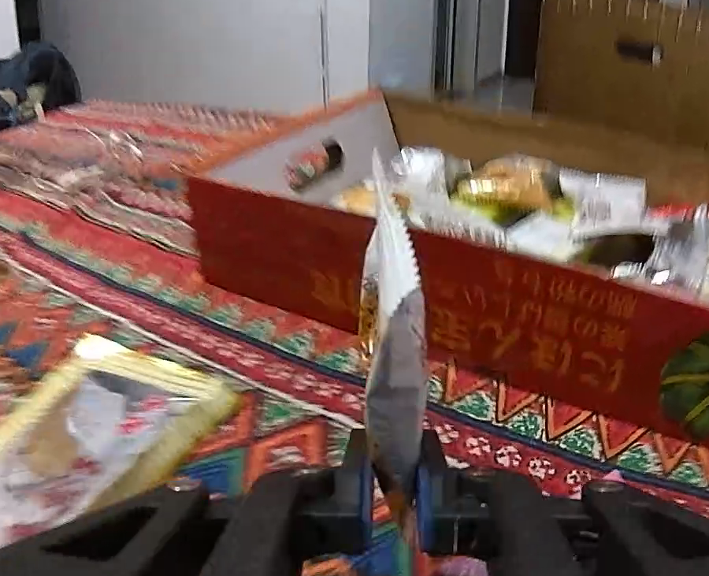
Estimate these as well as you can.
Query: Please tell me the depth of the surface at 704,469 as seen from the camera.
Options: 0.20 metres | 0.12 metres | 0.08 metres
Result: 0.20 metres
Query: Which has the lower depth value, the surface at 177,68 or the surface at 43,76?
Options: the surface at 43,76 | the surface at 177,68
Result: the surface at 43,76
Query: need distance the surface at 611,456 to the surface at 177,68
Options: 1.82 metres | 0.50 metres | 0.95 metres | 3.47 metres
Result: 3.47 metres
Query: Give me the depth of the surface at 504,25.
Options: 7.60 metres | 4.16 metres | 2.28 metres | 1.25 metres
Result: 4.16 metres
